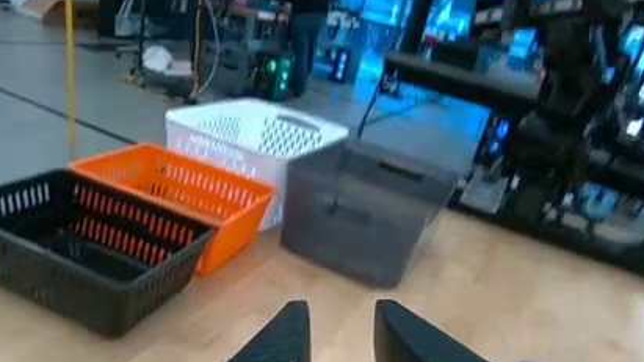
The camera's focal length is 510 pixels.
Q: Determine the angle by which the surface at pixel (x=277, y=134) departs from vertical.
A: 10°
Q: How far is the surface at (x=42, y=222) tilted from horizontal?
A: 76°
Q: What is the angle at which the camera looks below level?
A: 18°
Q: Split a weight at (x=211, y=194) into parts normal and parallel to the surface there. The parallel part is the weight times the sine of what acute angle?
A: 83°
